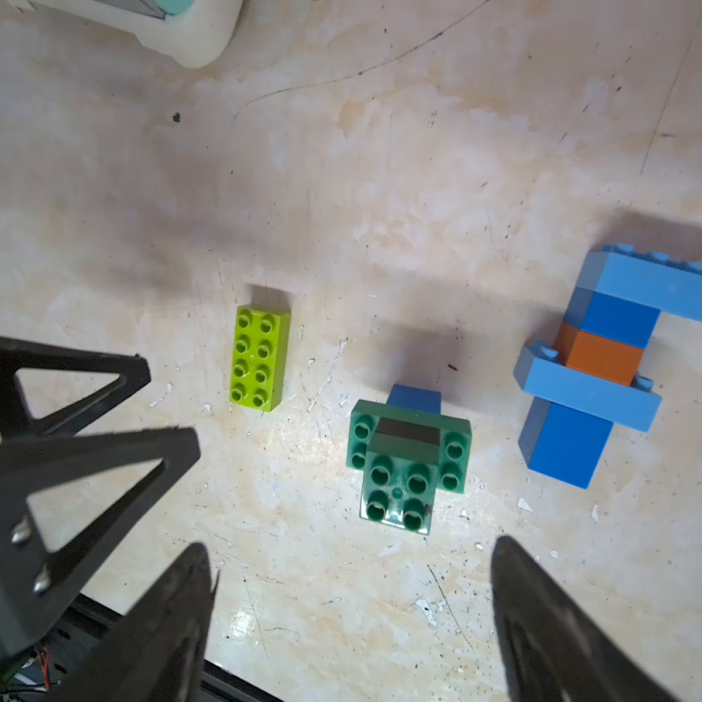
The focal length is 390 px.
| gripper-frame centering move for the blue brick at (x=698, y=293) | right 16.7 cm / up 2.1 cm |
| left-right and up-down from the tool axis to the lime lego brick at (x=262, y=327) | left 5.9 cm / down 2.2 cm |
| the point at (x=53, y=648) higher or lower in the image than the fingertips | lower |
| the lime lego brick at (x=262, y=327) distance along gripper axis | 17.1 cm |
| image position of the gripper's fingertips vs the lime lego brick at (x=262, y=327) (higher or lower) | lower |
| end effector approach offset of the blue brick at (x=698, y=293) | 11.6 cm |
